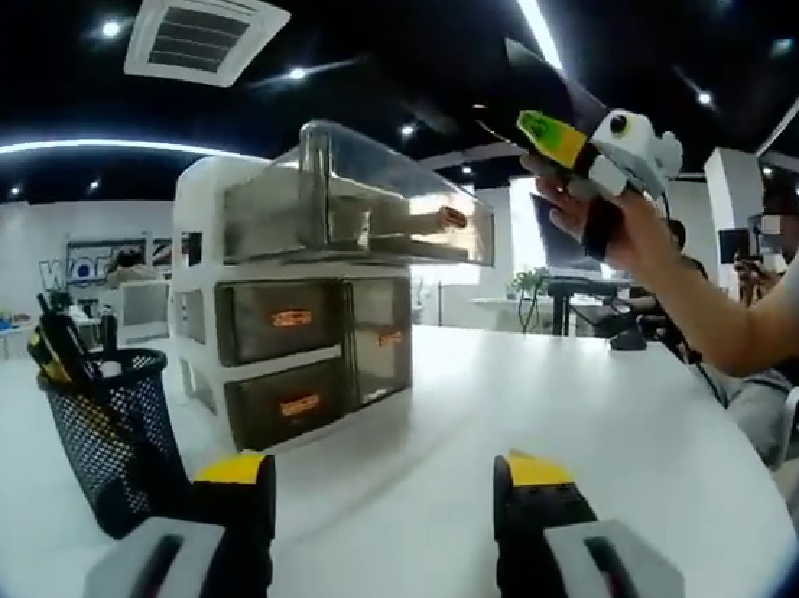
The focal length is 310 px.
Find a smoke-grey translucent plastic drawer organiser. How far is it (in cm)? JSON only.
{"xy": [328, 308], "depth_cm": 25.9}
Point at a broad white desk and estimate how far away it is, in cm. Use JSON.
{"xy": [610, 452], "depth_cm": 17.4}
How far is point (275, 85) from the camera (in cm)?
218.7
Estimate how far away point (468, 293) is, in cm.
458.5
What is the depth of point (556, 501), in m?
0.07
